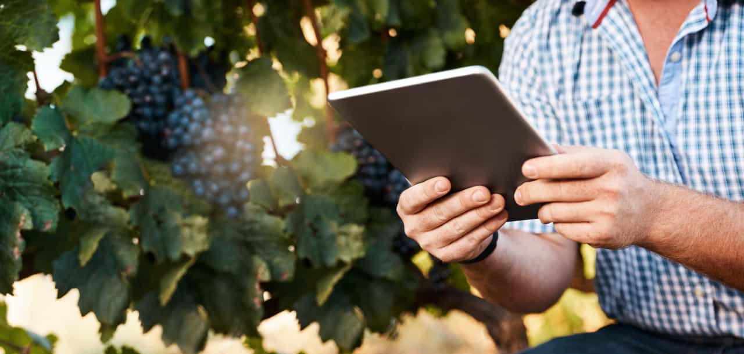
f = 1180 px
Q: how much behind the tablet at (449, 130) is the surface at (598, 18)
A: 0.32 meters
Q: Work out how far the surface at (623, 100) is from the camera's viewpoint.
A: 1.37 meters
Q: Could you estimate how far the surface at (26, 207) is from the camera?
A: 1.20 meters
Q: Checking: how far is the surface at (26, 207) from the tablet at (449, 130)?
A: 0.45 meters
